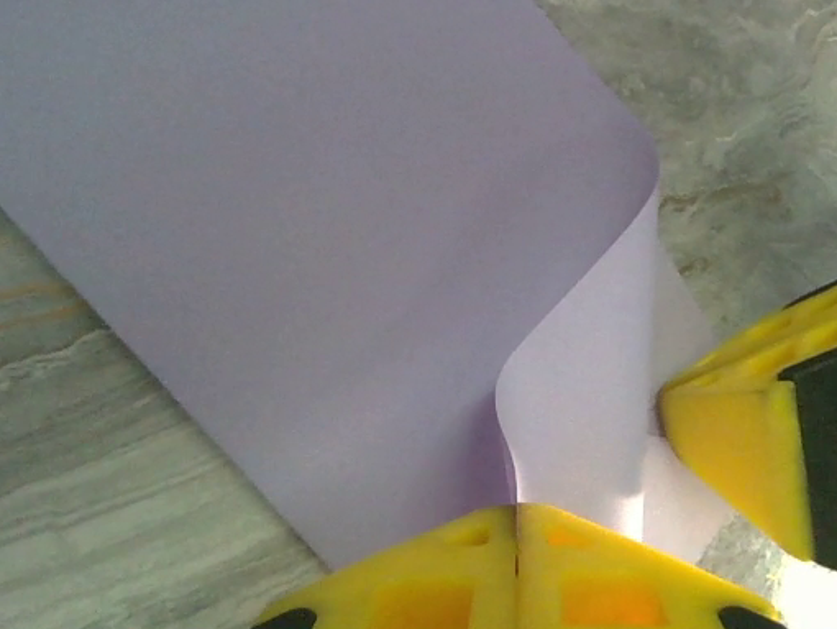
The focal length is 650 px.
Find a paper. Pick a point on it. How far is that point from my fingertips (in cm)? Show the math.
Where the fingertips would meet: pixel (512, 542), depth ≈ 9.3 cm
Paper: pixel (301, 138), depth ≈ 10.3 cm
Ahead = object depth - fingertip depth = 10.3 - 9.3 = 1.0 cm
Right of the fingertips ≈ -3.4 cm
Down from the fingertips ≈ -6.1 cm
Straight-line distance = √(ahead² + right² + down²) = √(1.0² + (-3.4)² + (-6.1)²) = 7.1 cm
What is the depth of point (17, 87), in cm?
8.5
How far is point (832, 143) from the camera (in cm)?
19.4
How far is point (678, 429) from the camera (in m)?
0.140
